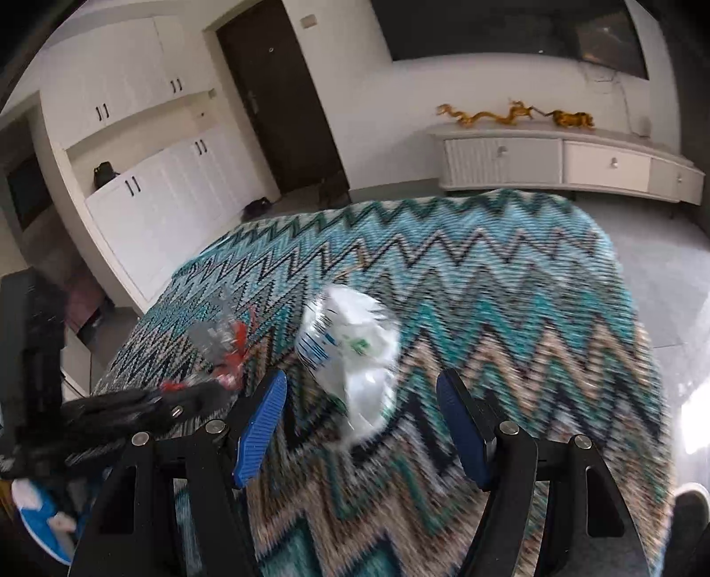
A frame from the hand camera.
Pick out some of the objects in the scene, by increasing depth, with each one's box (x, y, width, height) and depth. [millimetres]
1. white plastic bag: [296, 285, 103, 160]; 132 mm
2. white cabinet: [444, 138, 117, 49]; 1042 mm
3. white cabinet: [128, 153, 66, 125]; 1396 mm
4. white cabinet: [158, 146, 54, 120]; 1726 mm
5. white cabinet: [170, 139, 60, 92]; 1819 mm
6. white cabinet: [195, 134, 43, 90]; 1876 mm
7. white cabinet: [201, 126, 59, 85]; 1932 mm
8. black bag: [243, 197, 29, 24]; 2173 mm

